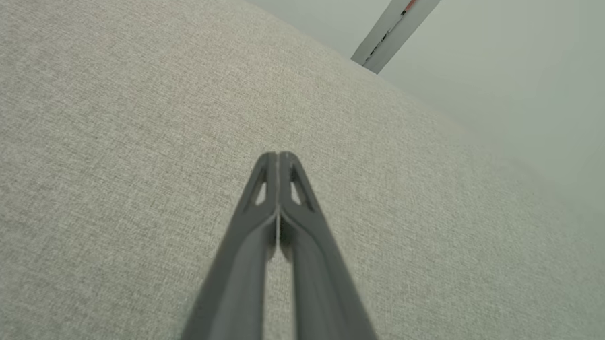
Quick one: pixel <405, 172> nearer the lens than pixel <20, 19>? Nope
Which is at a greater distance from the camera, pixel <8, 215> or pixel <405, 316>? Pixel <405, 316>
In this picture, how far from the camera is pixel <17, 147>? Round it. Roughly 0.14 m
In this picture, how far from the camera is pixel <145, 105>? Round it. Roughly 0.19 m
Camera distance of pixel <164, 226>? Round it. Roughly 0.16 m
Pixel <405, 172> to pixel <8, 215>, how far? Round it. Roughly 0.27 m
